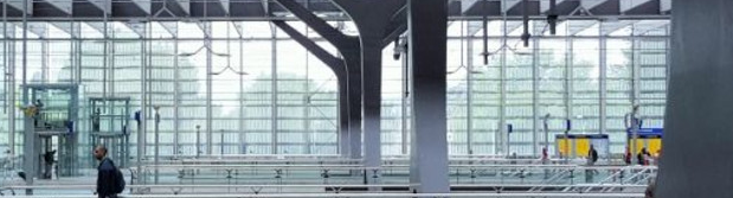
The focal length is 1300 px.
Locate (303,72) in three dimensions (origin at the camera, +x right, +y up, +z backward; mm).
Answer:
(-3368, 1400, -69788)

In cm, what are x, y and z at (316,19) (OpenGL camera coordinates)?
(-164, 262, -4298)

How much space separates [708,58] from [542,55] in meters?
64.9

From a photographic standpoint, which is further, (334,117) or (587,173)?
(334,117)

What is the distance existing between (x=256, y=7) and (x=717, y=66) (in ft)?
171

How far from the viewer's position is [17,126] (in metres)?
54.7

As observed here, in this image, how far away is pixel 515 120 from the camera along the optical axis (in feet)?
233

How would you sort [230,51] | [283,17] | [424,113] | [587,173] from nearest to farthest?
[424,113], [587,173], [283,17], [230,51]

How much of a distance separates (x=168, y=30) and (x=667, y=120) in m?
63.7

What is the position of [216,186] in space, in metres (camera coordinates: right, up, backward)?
(-3.27, -1.91, -28.37)

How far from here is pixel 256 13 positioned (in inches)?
2225

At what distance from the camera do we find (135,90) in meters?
71.5

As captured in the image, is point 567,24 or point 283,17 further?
point 567,24

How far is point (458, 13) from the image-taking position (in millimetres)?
55448

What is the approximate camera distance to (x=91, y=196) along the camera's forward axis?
20273 millimetres

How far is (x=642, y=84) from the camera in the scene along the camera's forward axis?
68359 mm

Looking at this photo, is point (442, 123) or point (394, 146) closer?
point (442, 123)

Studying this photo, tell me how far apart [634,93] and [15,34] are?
31119mm

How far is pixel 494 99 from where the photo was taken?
71289 mm

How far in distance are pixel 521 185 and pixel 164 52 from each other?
44.8 metres

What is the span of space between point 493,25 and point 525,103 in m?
6.24

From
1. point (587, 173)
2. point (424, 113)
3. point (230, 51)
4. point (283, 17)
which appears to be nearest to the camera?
point (424, 113)

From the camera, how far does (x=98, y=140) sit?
49575 millimetres
